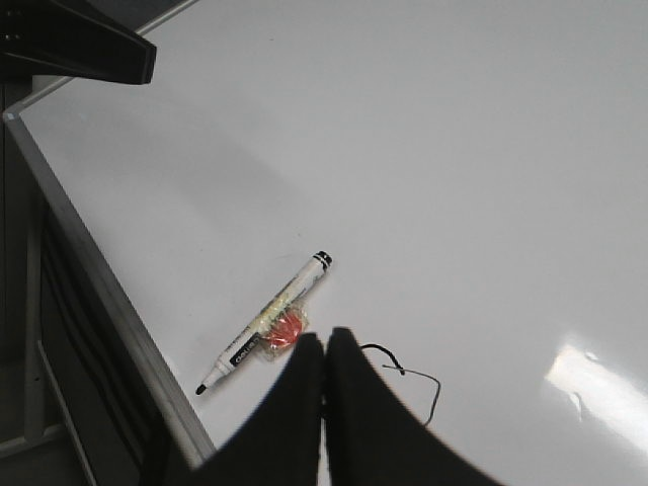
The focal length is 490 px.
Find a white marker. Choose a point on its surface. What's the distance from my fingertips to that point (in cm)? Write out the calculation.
Where the fingertips would meet: at (330, 367), depth ≈ 11.7 cm
White marker: at (314, 270), depth ≈ 39.4 cm
Ahead = object depth - fingertip depth = 39.4 - 11.7 = 27.7 cm
Right of the fingertips ≈ -1.1 cm
Down from the fingertips ≈ -0.1 cm
Total distance = sqrt(ahead^2 + right^2 + down^2) = sqrt(27.7^2 + (-1.1)^2 + (-0.1)^2) = 27.7 cm
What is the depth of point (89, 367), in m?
0.639
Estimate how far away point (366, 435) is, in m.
0.072
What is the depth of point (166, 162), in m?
0.524
